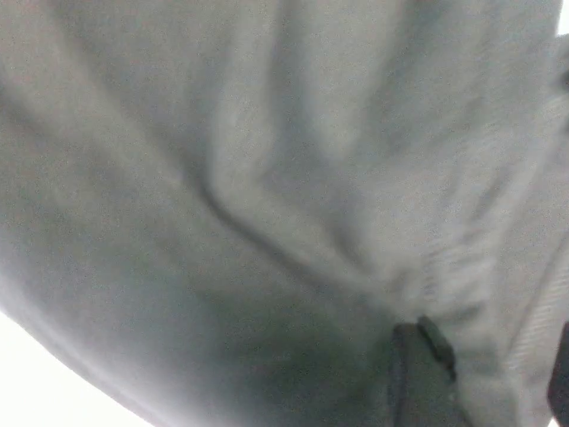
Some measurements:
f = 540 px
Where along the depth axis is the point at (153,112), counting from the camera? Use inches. 7.1 in.
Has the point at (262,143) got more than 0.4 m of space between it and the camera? No.
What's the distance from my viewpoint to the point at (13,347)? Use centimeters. 20.5 cm.
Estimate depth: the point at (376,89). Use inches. 7.2 in.
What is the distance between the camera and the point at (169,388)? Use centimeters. 18.4 cm.
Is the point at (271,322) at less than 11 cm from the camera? No.
